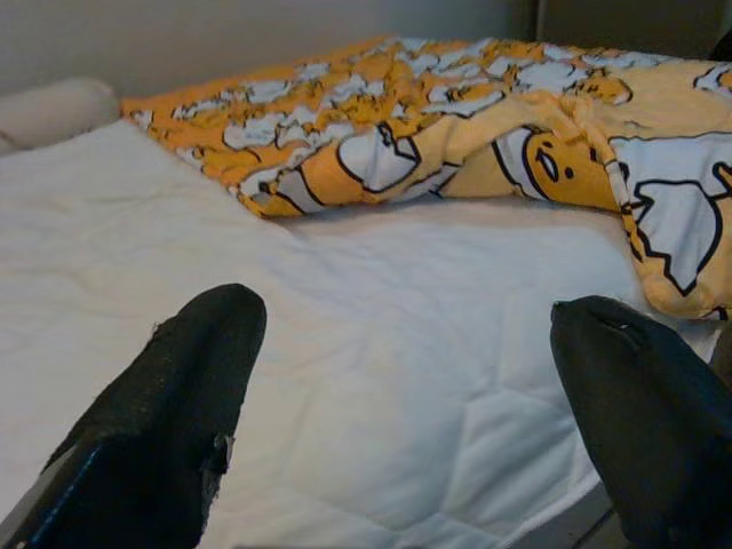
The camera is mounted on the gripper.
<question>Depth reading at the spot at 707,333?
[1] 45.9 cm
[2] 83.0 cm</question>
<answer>1</answer>
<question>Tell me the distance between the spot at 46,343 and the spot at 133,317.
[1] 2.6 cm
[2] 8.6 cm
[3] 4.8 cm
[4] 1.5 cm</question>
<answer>2</answer>
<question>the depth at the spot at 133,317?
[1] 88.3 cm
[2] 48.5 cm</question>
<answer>2</answer>
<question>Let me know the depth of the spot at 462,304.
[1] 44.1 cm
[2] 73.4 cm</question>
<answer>1</answer>
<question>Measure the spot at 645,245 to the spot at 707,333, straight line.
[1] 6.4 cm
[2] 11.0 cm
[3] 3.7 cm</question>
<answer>2</answer>
